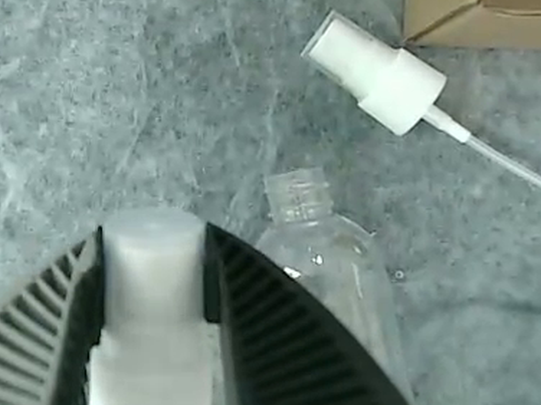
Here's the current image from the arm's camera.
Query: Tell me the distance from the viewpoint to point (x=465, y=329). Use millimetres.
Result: The camera is 224 mm from point (x=465, y=329).
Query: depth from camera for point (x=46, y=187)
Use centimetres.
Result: The camera is 20.9 cm from point (x=46, y=187).
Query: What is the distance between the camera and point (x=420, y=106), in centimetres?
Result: Maybe 20.5 cm.
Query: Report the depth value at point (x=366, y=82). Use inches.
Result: Looks like 8.1 in.
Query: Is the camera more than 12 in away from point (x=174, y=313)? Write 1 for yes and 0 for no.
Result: 0
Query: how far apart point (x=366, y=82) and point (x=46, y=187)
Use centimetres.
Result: That's roughly 10.9 cm.
